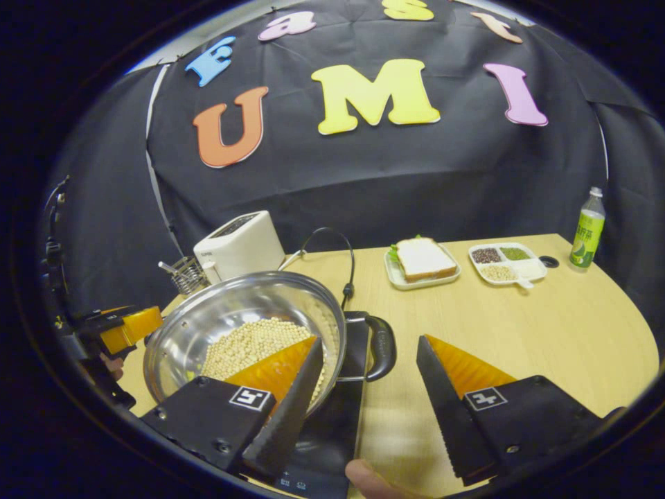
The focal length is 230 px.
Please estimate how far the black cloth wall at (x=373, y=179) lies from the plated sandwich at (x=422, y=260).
About 316 mm
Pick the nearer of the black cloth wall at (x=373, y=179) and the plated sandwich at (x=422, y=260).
The plated sandwich
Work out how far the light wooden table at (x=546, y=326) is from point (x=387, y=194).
About 529 mm
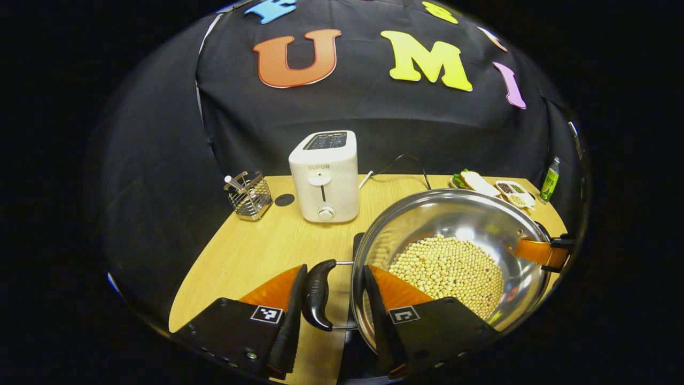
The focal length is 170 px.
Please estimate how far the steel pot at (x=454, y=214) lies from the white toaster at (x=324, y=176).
About 212 mm
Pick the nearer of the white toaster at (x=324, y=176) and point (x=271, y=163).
The white toaster at (x=324, y=176)
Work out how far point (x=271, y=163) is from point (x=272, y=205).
About 242 mm
